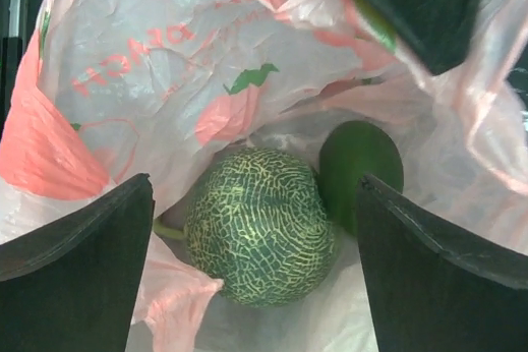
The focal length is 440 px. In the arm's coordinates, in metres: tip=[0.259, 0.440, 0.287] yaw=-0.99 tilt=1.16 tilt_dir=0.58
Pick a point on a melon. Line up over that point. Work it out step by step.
Melon: pixel (261, 243)
Spot straight below the gripper: (254, 217)
Error right in the image ≈ 0.005 m
Error up in the image ≈ -0.016 m
Image right, in the arm's axes = (cos(yaw), sin(yaw)) = (cos(-0.99), sin(-0.99)) = (0.549, -0.836)
Image up, in the arm's axes = (-sin(yaw), cos(yaw)) = (0.836, 0.549)
Move = error right × image right + error up × image up = 0.005 × (0.549, -0.836) + (-0.016) × (0.836, 0.549) = (-0.011, -0.013) m
New position = tip + move = (0.259, 0.440) + (-0.011, -0.013) = (0.248, 0.427) m
Distance to move = √((-0.011)² + (-0.013)²) = 0.017 m
Lined up already (within 0.02 m)? 0.017 < 0.02, so yes
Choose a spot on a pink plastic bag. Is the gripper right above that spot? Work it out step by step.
Pink plastic bag: pixel (208, 49)
Spot straight below the gripper: (254, 217)
Error right in the image ≈ -0.025 m
Error up in the image ≈ 0.088 m
Image right, in the arm's axes = (cos(yaw), sin(yaw)) = (cos(-0.99), sin(-0.99)) = (0.549, -0.836)
Image up, in the arm's axes = (-sin(yaw), cos(yaw)) = (0.836, 0.549)
Move = error right × image right + error up × image up = -0.025 × (0.549, -0.836) + 0.088 × (0.836, 0.549) = (0.060, 0.069) m
New position = tip + move = (0.259, 0.440) + (0.060, 0.069) = (0.319, 0.509) m
Distance to move = √(0.060² + 0.069²) = 0.091 m
Lined up (within 0.02 m)? 0.091 ≥ 0.02, so no
